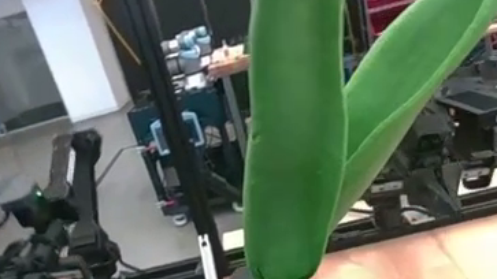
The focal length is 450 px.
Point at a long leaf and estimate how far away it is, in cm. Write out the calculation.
Pixel: (293, 171)
Opposite edges: (252, 124), (345, 128)
Size in the image = √((345 - 252)² + (128 - 124)²) = 93 px
Physical size ≈ 1.9 cm
Depth = focal length · physical size / size in the image = 450 · 1.9 / 93 = 9.2 cm
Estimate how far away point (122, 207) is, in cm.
380.3
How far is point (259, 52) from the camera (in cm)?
8.8
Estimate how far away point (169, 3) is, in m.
4.518
